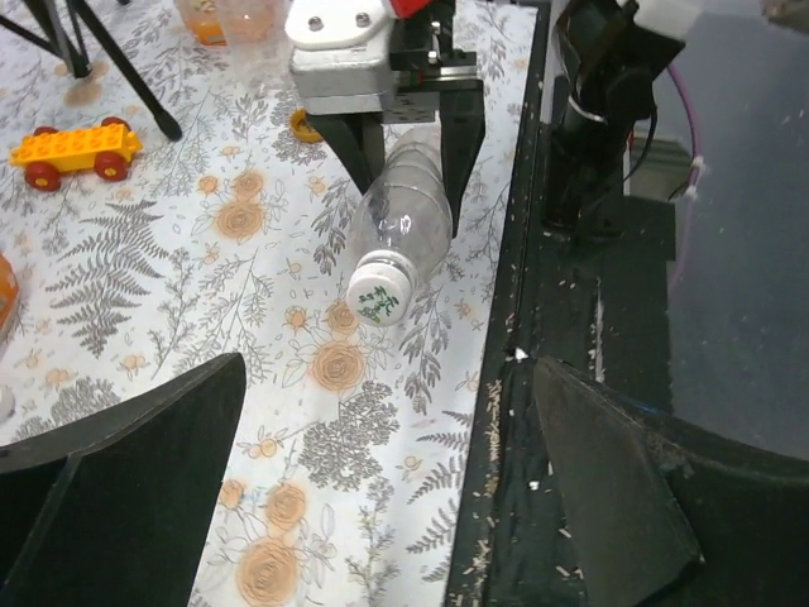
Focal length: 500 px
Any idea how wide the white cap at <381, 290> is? 0.028 meters
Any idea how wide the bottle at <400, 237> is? 0.054 meters
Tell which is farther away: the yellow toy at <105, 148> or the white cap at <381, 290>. the yellow toy
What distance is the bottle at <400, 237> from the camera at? 0.254 meters
